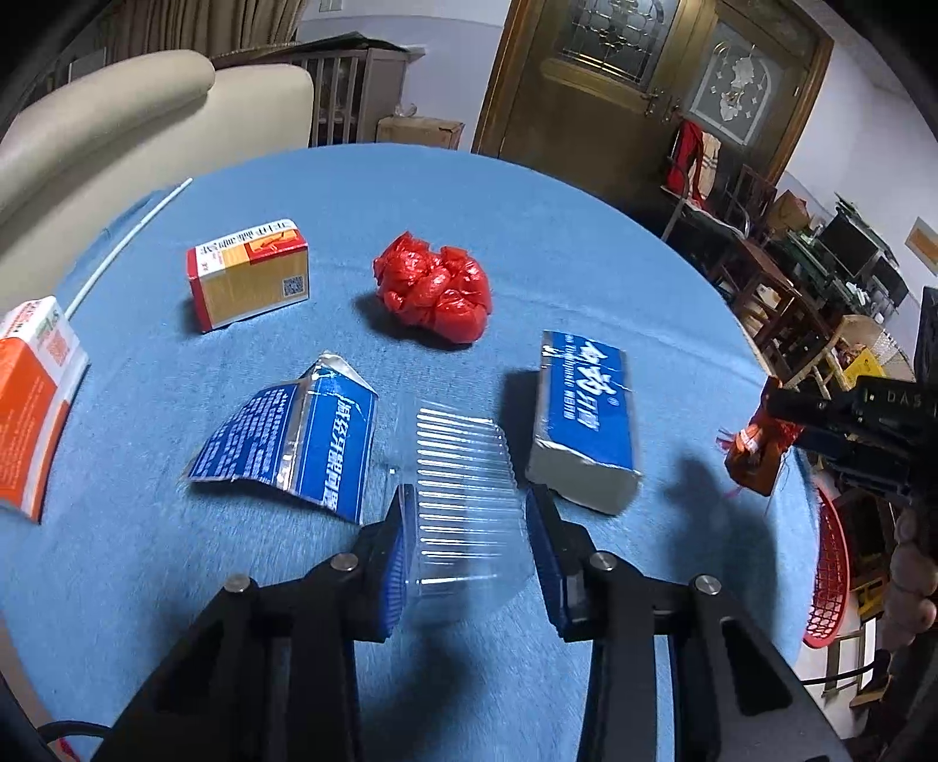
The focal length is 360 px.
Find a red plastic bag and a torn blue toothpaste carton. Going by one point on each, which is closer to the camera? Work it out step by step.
Red plastic bag: pixel (441, 292), depth ≈ 20.2 cm
Torn blue toothpaste carton: pixel (584, 456), depth ≈ 15.0 cm
Compare the depths: 15.0 < 20.2
Answer: torn blue toothpaste carton
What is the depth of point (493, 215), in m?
0.357
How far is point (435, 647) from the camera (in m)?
0.124
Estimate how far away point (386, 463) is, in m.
0.170
